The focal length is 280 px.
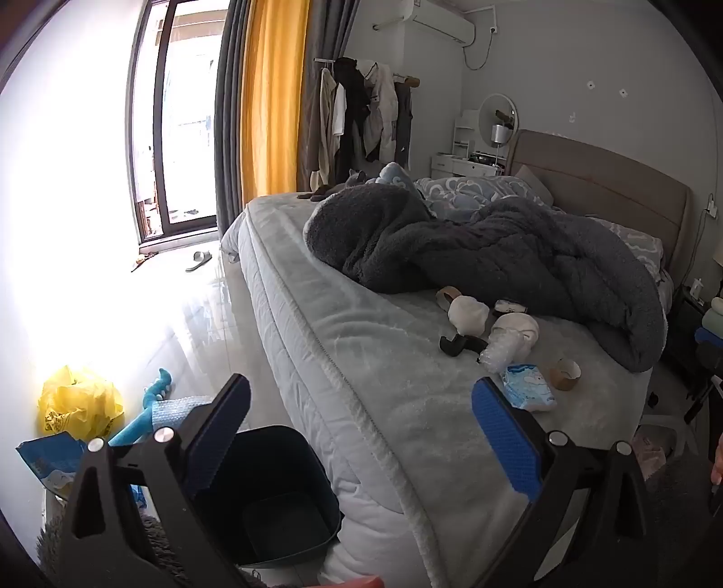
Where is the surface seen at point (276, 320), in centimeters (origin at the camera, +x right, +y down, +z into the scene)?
(-15.9, 4.0, 51.5)

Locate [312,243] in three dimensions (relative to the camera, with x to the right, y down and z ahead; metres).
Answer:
(-0.091, -0.108, 0.525)

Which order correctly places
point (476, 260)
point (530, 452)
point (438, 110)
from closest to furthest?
point (530, 452), point (476, 260), point (438, 110)

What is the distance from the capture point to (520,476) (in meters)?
0.066

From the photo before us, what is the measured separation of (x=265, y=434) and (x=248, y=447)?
0.149 ft

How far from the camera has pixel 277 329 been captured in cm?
50.7

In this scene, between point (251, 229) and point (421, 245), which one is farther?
point (251, 229)

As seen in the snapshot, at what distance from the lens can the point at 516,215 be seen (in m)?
0.569

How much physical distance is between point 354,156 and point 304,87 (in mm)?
669

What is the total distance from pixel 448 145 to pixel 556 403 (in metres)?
2.806

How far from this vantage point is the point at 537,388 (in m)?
0.266

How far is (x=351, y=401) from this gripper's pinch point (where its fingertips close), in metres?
0.177

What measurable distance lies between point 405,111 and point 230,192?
4.702ft

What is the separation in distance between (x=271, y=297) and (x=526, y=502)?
55.2 centimetres

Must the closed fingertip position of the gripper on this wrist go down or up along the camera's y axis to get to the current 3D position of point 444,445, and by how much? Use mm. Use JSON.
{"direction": "down", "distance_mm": 105}

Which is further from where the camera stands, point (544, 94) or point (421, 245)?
point (544, 94)

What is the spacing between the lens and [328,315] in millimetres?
424

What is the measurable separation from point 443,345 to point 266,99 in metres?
1.917

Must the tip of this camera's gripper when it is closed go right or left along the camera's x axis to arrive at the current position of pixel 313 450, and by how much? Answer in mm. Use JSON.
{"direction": "left", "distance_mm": 70}

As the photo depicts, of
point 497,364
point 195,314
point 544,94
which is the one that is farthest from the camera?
point 544,94

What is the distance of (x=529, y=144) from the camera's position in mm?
1649

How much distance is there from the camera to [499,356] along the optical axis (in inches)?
11.91

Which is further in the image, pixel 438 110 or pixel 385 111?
pixel 438 110

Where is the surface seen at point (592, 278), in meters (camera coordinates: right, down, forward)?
(0.442, -0.040, 0.388)

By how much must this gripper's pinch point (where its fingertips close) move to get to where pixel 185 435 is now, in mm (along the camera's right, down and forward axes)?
(-57, 10, -61)

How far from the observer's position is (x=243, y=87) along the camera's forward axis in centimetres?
131.6

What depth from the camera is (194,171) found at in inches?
69.29
